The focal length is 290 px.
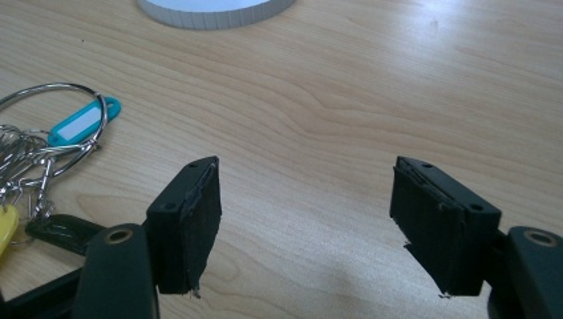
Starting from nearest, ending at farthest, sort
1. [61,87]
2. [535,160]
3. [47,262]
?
[47,262]
[535,160]
[61,87]

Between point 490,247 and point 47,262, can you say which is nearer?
point 490,247

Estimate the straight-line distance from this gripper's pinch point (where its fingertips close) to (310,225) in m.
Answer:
0.05

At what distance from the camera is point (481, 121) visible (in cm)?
18.9

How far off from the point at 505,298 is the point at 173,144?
0.558 feet

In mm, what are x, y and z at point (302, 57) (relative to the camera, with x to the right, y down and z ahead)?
(17, -80, 226)

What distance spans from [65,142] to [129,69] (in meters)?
0.07

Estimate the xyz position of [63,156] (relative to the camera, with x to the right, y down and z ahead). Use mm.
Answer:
(-131, -2, 172)

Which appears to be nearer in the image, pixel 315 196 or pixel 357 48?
pixel 315 196

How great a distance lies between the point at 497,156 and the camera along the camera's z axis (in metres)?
0.17

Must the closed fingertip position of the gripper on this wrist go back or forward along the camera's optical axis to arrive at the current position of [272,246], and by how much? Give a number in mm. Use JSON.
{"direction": "forward", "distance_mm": 33}

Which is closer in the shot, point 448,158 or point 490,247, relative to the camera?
point 490,247

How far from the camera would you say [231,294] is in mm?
133

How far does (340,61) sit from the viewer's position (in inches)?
8.77

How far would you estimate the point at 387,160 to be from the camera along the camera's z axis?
17.3 centimetres

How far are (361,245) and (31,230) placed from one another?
0.525 ft

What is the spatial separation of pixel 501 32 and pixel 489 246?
0.844ft

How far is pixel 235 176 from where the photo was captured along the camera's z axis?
0.17 metres

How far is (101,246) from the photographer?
2.42 inches

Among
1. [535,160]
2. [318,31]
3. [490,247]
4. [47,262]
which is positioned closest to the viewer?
[490,247]

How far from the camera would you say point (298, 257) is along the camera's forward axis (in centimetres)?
14.3

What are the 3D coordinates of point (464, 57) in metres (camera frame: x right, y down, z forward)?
(0.144, -0.080, 0.224)

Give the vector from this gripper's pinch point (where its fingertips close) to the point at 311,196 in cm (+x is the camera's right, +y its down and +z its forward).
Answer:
(0.8, 1.2, 4.8)

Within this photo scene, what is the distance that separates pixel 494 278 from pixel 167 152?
6.51 inches

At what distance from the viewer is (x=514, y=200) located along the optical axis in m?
0.16

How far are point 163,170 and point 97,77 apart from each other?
0.11 metres

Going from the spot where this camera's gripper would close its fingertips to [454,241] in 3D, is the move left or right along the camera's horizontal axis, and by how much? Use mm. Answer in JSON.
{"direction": "right", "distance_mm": 34}
